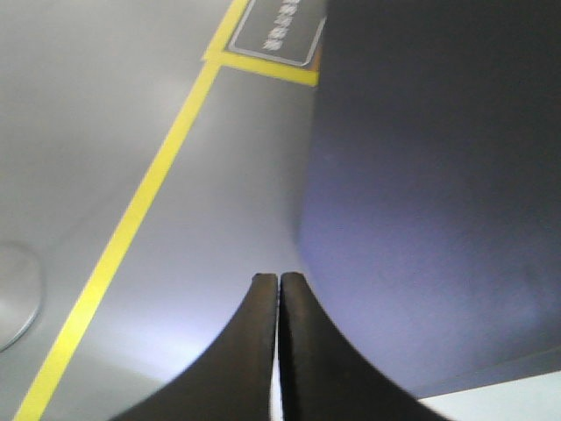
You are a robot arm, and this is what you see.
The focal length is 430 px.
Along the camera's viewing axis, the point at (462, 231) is 449 millimetres out.
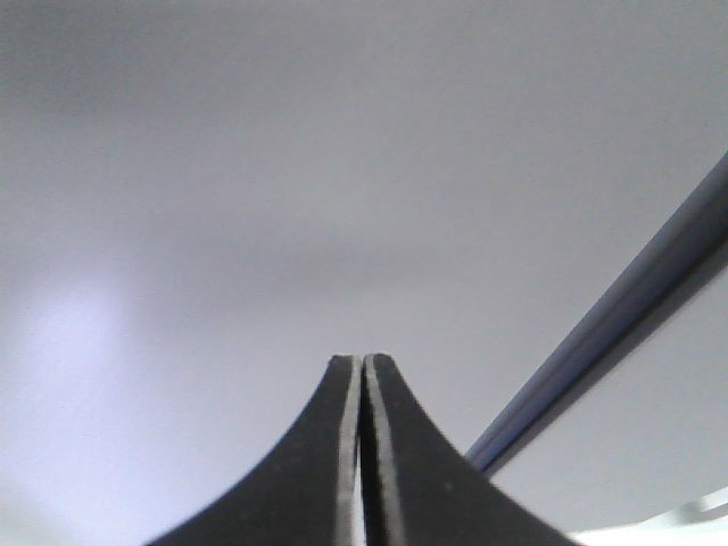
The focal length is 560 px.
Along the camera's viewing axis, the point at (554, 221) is 179 millimetres out.
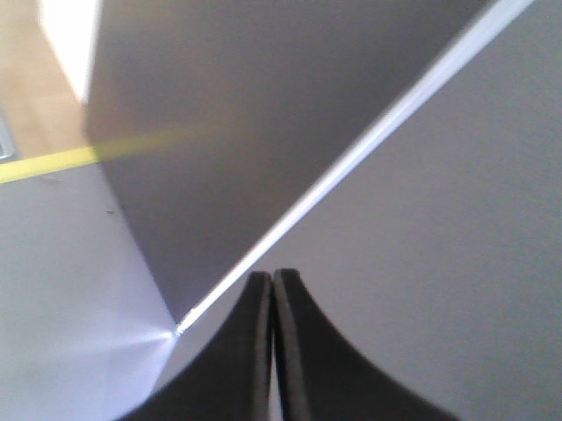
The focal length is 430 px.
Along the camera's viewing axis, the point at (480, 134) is 388 millimetres out.
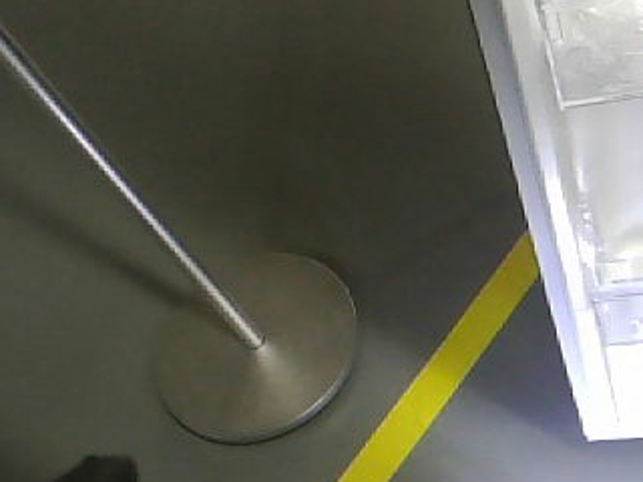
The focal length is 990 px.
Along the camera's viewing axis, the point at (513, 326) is 1242 millimetres out.
